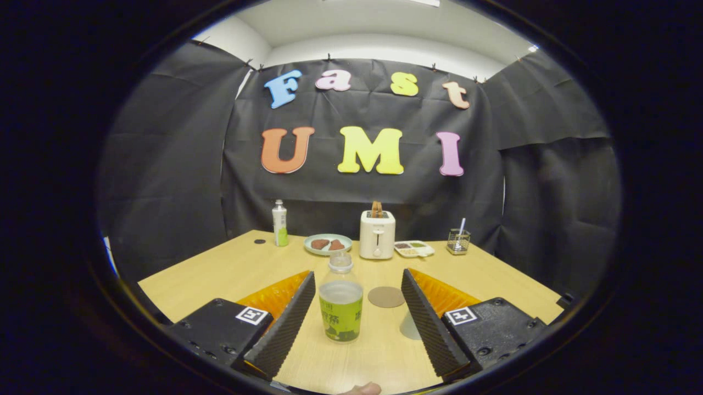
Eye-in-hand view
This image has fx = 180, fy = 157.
Could you check if the white toaster at column 377, row 235 is closer to the camera than 0.27 metres? Reply YES or NO.
=> NO
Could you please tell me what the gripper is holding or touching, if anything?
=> Nothing clearly; a bottle is between its open jaws.
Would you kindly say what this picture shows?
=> It shows a fisheye view of an open gripper over a wooden table set with bottles, a toaster and food, in front of a black backdrop with colourful letters.
What distance is the small snack tray at column 414, row 249 from the camera at? [m] Leave out the unit.
=> 0.658
Where along the depth axis is the wooden table at column 219, row 274, counting from the camera? [m] Leave out the unit.
=> 0.329
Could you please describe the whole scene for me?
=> A two-jawed gripper reaches over a light wooden table, with a clear bottle with a green label between its jaws. Further back are a white toaster, a plate of food, a divided tray and another bottle. Behind the table, a black cloth backdrop carries large colourful letters spelling "Fast UMI".
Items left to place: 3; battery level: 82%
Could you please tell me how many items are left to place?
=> 3 items
